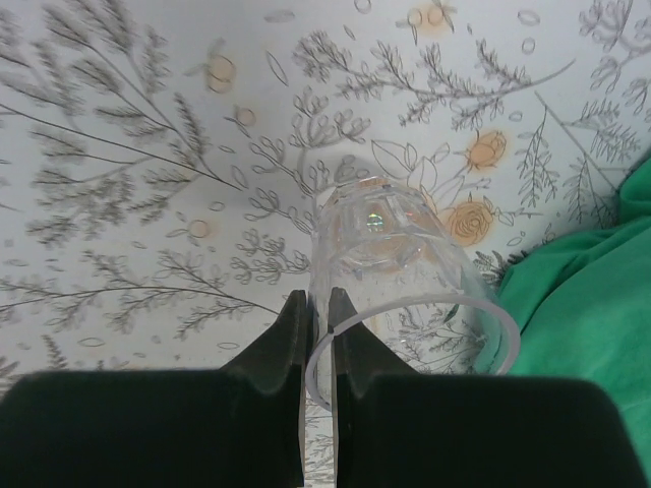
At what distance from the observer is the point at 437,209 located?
20.5cm

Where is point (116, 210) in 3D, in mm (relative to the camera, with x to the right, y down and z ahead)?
(-90, -16, 170)

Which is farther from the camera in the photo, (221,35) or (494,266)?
(494,266)

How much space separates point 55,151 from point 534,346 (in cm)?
24.2

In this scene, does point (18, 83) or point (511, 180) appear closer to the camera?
point (18, 83)

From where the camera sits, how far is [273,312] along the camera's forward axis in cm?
21.2

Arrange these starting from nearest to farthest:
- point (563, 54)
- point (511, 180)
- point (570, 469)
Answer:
point (570, 469) → point (563, 54) → point (511, 180)

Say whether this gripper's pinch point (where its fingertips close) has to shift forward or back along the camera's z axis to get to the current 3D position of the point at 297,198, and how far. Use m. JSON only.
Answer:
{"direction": "forward", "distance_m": 0.036}

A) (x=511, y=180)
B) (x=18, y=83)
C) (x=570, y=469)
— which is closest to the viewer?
(x=570, y=469)

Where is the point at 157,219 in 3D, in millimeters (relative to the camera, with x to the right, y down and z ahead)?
(-74, -13, 176)

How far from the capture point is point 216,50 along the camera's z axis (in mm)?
151

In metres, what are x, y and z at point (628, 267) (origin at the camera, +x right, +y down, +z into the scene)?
(0.142, 0.009, 0.186)

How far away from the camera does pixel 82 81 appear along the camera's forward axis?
146 millimetres

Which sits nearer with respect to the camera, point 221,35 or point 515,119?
point 221,35

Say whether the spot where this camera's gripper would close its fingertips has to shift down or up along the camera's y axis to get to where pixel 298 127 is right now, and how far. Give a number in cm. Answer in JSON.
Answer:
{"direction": "up", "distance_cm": 7.1}

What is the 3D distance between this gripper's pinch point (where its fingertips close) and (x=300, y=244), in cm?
5.3

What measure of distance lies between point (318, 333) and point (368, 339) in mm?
16

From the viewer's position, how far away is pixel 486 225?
215 millimetres

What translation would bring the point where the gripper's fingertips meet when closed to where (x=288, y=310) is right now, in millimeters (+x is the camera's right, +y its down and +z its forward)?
(-10, -1, -31)

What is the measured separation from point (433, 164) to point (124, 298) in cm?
16.2

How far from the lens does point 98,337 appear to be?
196mm

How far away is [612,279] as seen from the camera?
189 millimetres

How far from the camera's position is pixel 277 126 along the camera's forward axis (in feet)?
0.55

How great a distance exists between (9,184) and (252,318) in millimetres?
120

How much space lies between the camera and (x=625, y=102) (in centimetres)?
19.9

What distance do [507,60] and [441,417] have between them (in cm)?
18.9

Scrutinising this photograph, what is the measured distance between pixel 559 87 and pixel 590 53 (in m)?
0.02
